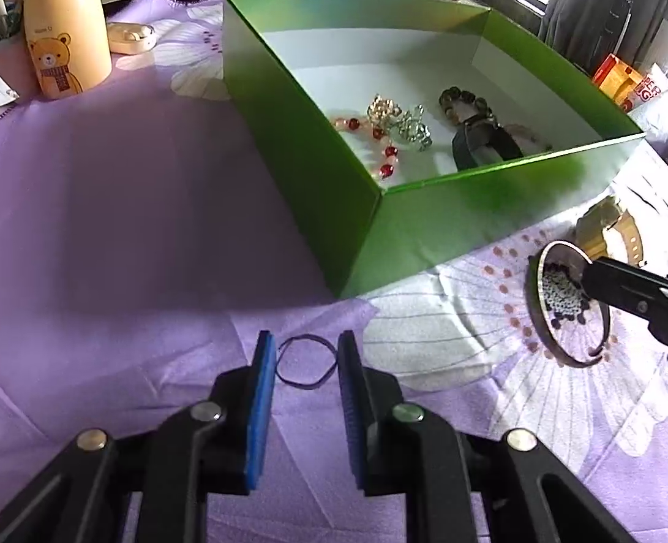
distance from camera to the surface at (274, 64)? [centimetres] No need to be exact.
15
Measured from the camera, is the surface at (390, 227) farther than the surface at (444, 28)? Write 1 for yes and 0 for no.
0
Compute the norm of the vector from the surface at (324, 444) to the surface at (390, 227). [centimetres] No need to be exact.
9
Depth of the surface at (111, 67) from the viewer? [centimetres] No need to be exact.
25
